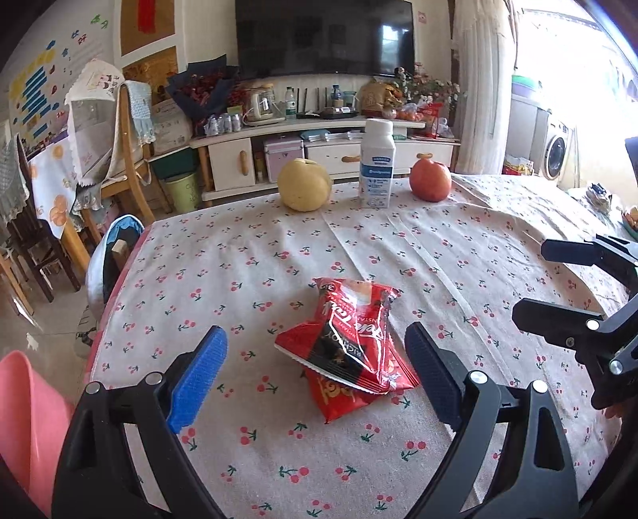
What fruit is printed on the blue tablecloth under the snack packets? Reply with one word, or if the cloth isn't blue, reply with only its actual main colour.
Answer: White
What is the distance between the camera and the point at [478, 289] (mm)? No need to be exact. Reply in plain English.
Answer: I'd estimate 222 mm.
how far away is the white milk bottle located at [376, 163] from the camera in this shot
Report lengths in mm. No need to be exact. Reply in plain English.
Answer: Around 321 mm.
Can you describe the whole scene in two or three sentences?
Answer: A table with a cherry-patterned cloth stands in a home living room, holding shiny red packets, two pieces of fruit and a white bottle. Black gripper arms reach in from the bottom and the right. Behind the table are a TV on the wall, a low white cabinet crowded with household items, and a bright window area with a washing machine.
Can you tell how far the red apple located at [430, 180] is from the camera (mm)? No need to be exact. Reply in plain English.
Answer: It's 357 mm away.
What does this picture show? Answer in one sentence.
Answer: A black gripper with a blue pad on each jaw reaches toward red snack packets on a table covered with a cherry-print cloth, with fruit and a white bottle farther back.
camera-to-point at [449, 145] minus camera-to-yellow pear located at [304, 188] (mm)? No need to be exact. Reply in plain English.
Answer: About 1104 mm further away.
